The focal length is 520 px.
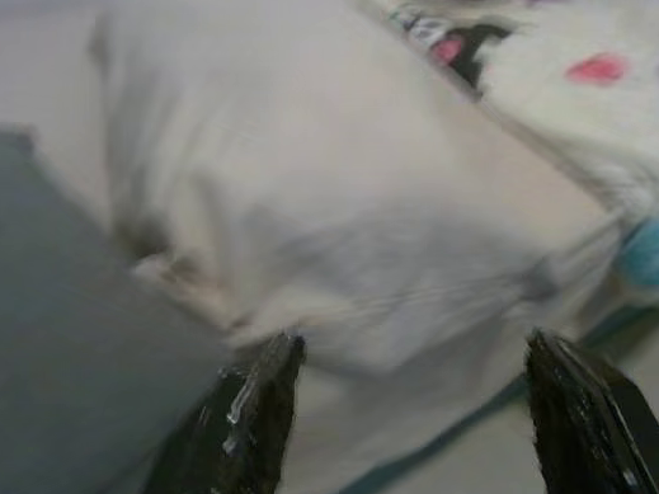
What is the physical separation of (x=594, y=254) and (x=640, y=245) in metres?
0.05

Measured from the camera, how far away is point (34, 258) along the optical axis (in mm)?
379

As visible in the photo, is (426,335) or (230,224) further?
(426,335)

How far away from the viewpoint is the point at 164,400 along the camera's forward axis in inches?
13.15

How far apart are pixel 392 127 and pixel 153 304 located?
0.788 ft

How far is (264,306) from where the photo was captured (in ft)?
1.29

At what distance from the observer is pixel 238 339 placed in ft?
1.26

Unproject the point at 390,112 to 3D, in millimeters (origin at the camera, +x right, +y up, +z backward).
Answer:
(53, 117, -452)

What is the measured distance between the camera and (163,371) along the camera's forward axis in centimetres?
33.7

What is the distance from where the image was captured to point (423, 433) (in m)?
0.60

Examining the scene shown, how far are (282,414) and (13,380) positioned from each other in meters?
0.29

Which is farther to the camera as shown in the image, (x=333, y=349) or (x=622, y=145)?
(x=622, y=145)

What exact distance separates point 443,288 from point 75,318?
27.3 centimetres

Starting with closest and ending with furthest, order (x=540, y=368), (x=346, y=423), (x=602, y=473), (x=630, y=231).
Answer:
(x=602, y=473)
(x=540, y=368)
(x=346, y=423)
(x=630, y=231)

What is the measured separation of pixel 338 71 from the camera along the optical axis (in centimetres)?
47.6

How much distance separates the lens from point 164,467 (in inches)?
2.85

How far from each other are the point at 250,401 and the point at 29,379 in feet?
0.97

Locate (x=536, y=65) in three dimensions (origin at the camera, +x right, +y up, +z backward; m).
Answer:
(0.282, 0.247, -0.702)

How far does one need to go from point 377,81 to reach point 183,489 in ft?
1.48

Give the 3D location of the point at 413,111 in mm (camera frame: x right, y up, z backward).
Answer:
(75, 120, -461)

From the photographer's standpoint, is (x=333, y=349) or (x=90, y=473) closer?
(x=90, y=473)

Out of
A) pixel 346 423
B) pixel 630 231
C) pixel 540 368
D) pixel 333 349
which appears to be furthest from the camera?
pixel 630 231

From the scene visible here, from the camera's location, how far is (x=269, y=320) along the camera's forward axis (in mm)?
394
